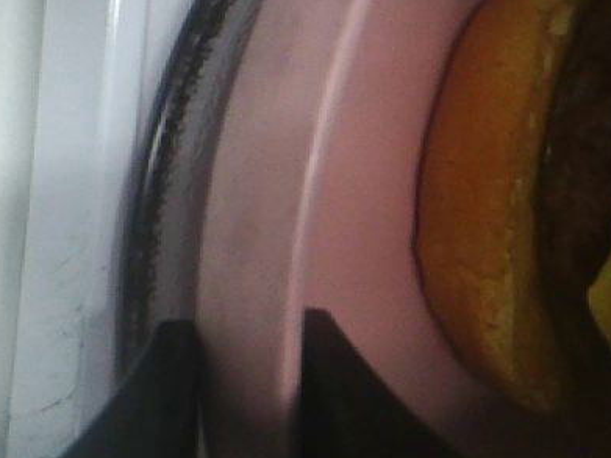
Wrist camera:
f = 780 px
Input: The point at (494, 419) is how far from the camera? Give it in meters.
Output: 0.196 m
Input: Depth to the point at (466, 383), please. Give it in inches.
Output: 7.6 in
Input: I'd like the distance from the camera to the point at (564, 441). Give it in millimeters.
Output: 204 mm
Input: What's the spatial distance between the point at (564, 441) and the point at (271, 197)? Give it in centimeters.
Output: 14.0 cm
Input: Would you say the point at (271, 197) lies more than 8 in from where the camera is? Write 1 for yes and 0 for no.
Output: 0
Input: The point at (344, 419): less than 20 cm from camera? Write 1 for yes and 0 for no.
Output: 1
